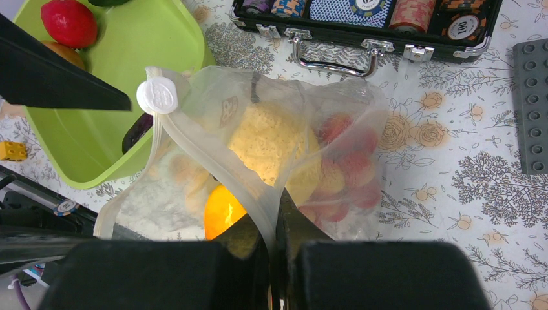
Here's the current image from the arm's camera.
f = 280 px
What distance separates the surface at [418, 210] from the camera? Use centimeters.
30.1 centimeters
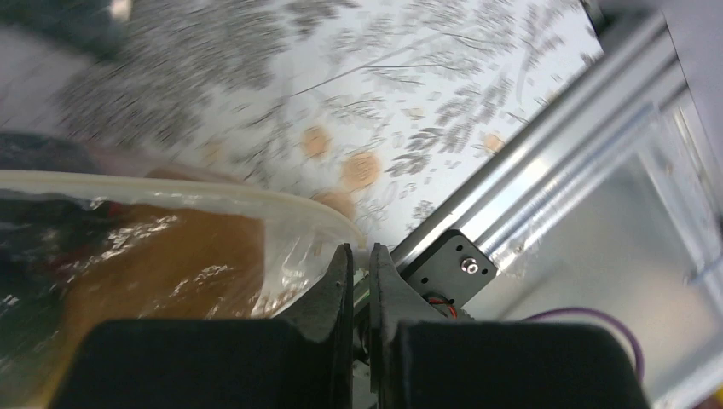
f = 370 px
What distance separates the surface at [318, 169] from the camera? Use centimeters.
26.1 centimeters
